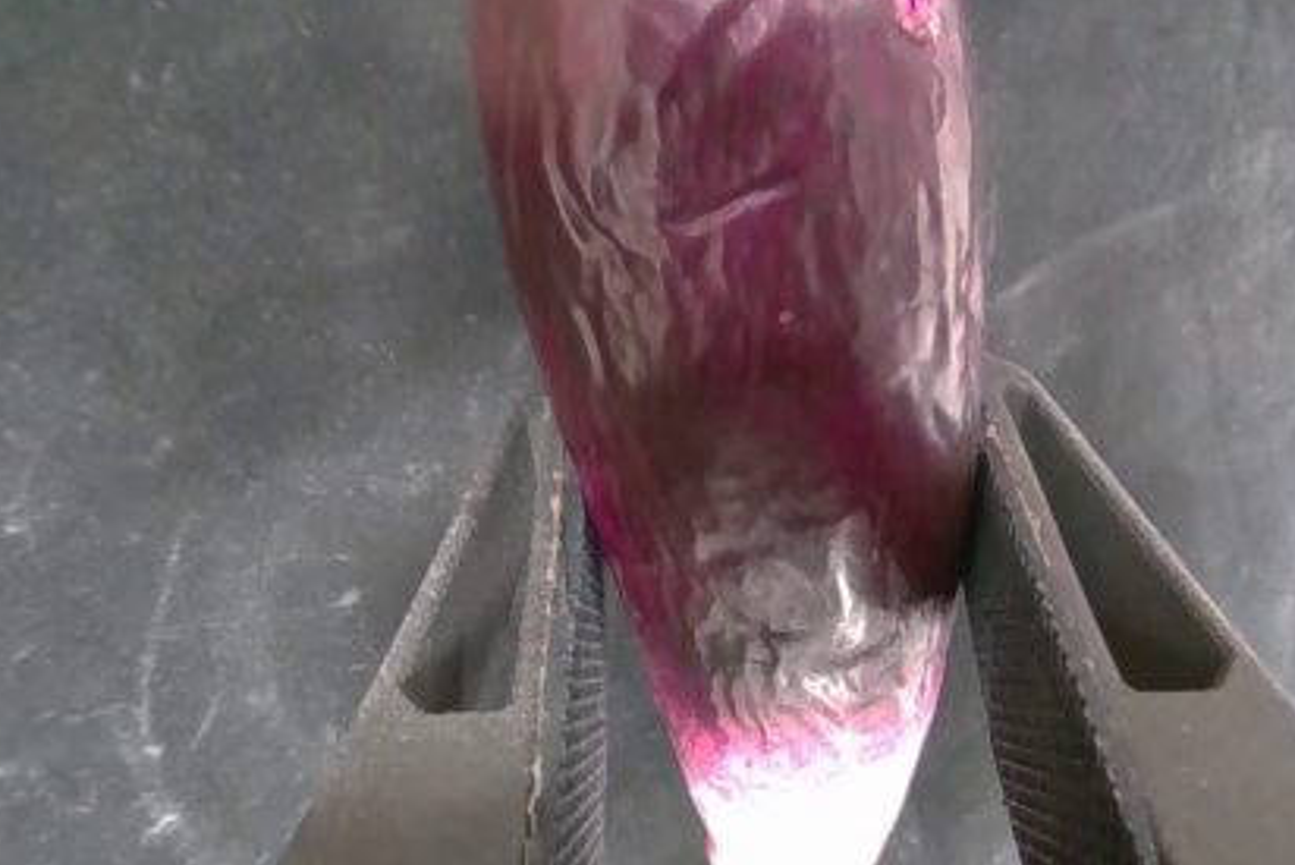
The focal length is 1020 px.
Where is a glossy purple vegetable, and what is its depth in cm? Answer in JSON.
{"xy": [721, 70], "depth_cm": 7.4}
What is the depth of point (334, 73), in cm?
12.2
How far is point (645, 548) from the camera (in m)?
0.10
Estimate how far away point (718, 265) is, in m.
0.08
